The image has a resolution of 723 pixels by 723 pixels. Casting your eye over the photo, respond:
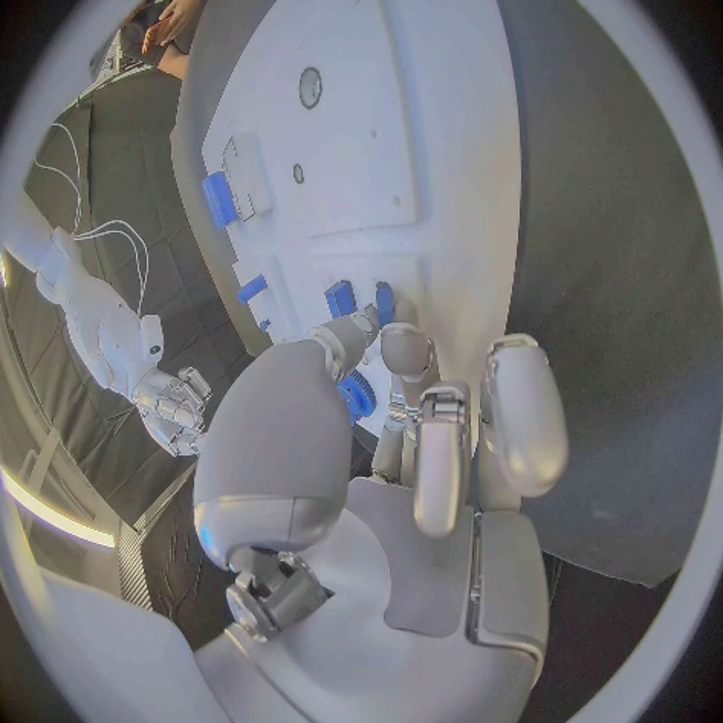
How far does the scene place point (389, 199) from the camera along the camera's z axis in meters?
0.096

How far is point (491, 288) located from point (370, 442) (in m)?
0.279

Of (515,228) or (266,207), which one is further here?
(266,207)

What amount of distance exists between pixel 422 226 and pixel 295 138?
0.339 feet

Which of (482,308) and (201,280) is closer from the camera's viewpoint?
(482,308)

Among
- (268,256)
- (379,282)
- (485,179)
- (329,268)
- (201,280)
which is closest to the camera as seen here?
(485,179)

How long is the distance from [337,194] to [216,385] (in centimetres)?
137.9

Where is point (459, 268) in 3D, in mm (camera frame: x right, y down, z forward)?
(52, -40, 99)

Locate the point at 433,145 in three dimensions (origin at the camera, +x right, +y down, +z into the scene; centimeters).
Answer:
(3.3, -8.0, 7.4)

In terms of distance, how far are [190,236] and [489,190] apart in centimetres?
115.6

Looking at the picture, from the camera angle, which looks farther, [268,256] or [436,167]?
[268,256]

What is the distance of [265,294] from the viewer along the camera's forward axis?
0.264 metres

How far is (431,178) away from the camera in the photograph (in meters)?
0.083

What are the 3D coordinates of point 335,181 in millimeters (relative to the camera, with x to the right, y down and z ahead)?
(-16, -89, 110)

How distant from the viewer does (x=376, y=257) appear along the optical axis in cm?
12.2

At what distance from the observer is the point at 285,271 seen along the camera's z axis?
0.215 m

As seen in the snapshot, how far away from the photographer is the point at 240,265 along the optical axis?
28.8 centimetres

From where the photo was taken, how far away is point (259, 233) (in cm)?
21.2

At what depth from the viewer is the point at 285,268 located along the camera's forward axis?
0.212 m

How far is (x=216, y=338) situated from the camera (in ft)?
3.412

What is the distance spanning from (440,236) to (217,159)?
0.300 m

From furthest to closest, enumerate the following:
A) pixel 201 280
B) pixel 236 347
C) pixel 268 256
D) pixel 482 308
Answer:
pixel 236 347, pixel 201 280, pixel 268 256, pixel 482 308

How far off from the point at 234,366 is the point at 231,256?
1098 millimetres
